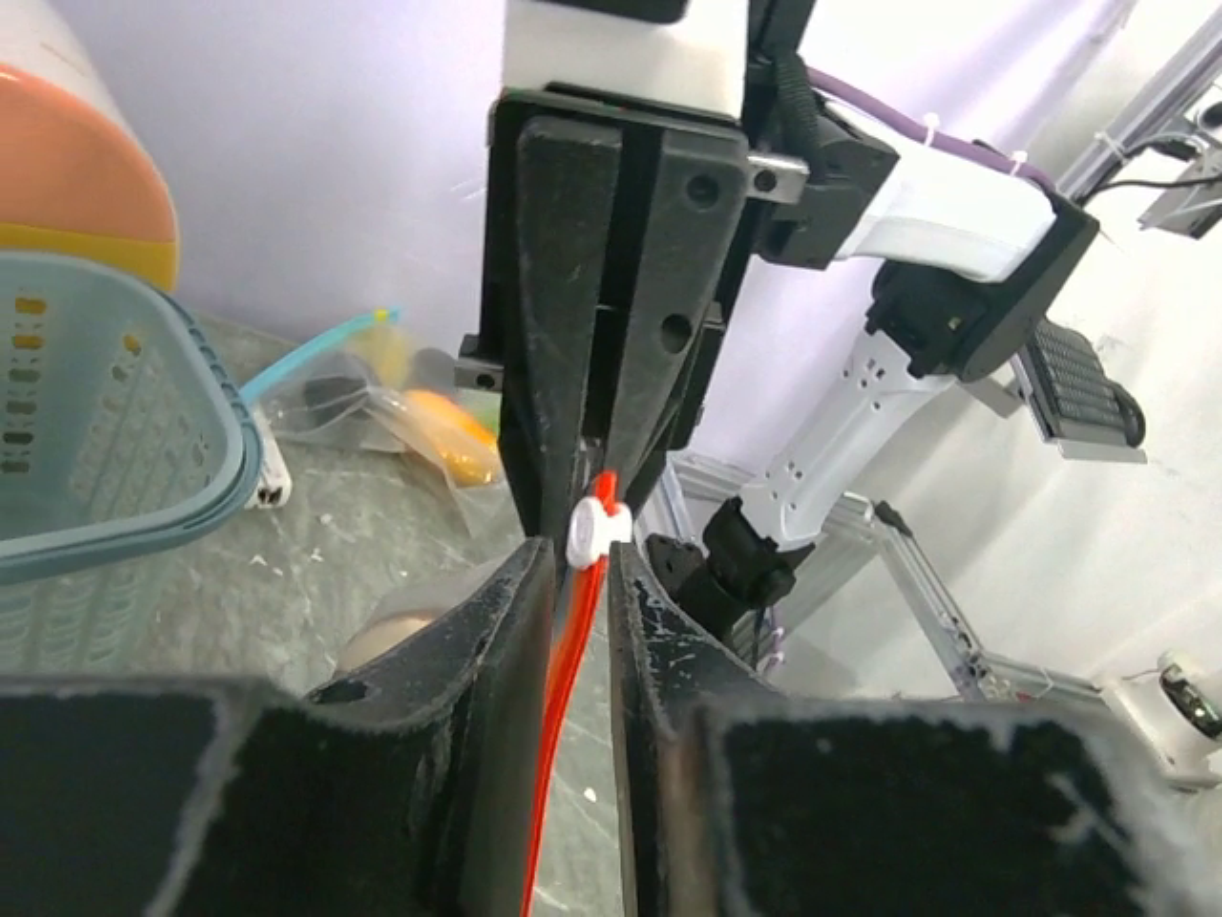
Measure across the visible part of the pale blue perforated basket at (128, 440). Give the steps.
Real span ≈ 20.0 cm
Edge pixels: (130, 277), (130, 652)
Span in pixels = 652 - 277 = 375 px
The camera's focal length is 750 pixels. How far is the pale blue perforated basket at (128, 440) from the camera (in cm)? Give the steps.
Depth = focal length * real span / span in pixels = 750 * 20.0 / 375 = 40.0 cm
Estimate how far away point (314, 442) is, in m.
0.61
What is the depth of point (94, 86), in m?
0.41
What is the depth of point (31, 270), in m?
0.38
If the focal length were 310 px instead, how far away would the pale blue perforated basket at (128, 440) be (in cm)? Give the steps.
Depth = focal length * real span / span in pixels = 310 * 20.0 / 375 = 16.5 cm
